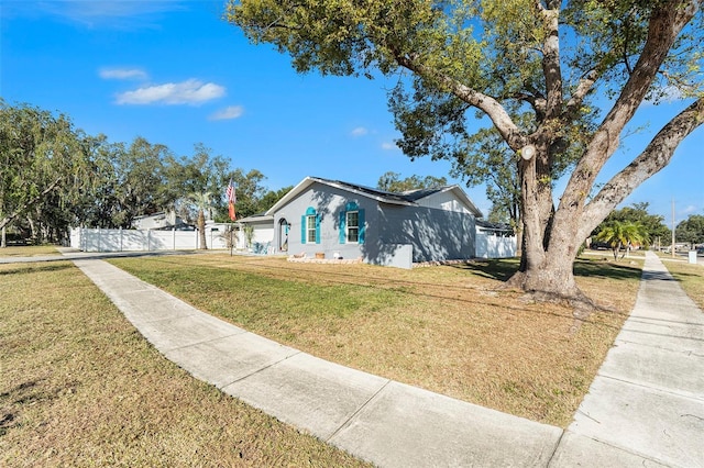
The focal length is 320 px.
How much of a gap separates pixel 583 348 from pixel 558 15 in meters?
7.69

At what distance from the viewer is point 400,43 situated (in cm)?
766

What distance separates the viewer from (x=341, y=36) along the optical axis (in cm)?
764

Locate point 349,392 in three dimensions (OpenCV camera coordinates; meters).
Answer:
(-0.03, 1.51, 3.09)

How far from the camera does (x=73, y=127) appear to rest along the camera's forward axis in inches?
651

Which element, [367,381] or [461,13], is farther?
[461,13]

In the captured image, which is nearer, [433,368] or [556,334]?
[433,368]

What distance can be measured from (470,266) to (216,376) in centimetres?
1366

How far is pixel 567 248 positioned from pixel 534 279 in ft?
3.22

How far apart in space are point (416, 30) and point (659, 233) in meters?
67.0

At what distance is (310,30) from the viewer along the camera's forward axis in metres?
7.68

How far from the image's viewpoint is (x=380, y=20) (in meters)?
7.37

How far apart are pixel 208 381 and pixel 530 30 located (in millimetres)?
9587

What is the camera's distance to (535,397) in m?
3.08

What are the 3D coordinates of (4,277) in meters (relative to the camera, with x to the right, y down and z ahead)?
(-10.32, 1.29, 9.65)

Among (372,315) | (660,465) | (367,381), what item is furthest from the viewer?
(372,315)

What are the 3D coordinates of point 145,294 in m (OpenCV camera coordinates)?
(-4.53, 1.34, 7.14)

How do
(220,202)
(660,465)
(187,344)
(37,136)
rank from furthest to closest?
(220,202) → (37,136) → (187,344) → (660,465)

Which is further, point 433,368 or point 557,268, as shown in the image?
point 557,268

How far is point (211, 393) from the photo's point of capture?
3.03 meters

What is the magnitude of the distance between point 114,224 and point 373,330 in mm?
39725

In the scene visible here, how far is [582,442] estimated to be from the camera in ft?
7.97

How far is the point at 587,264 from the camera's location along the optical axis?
17.2m
